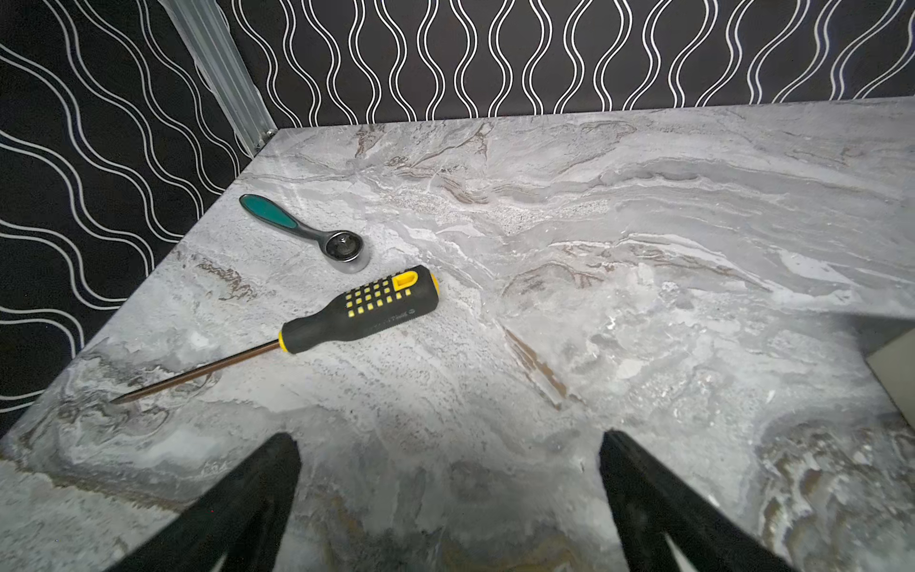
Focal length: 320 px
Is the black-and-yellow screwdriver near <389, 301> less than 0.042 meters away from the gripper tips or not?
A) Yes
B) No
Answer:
B) No
